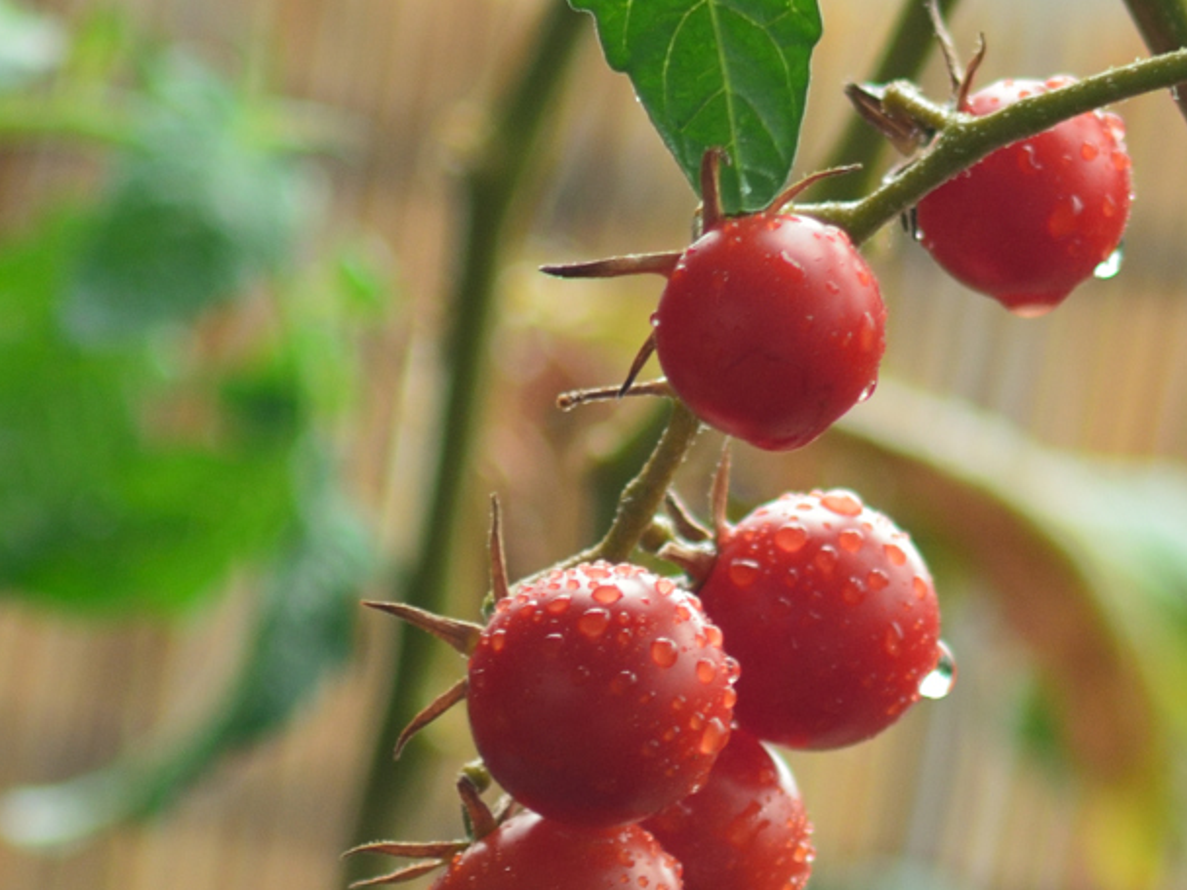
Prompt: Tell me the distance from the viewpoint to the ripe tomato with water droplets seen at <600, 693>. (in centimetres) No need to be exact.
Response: 25

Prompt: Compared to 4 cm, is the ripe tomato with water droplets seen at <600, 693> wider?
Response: No.

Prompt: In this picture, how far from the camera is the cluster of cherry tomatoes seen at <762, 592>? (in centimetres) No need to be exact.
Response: 27

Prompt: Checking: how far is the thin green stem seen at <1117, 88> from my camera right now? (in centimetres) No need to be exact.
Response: 24

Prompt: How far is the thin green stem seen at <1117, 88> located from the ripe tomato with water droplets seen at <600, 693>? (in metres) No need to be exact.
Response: 0.07

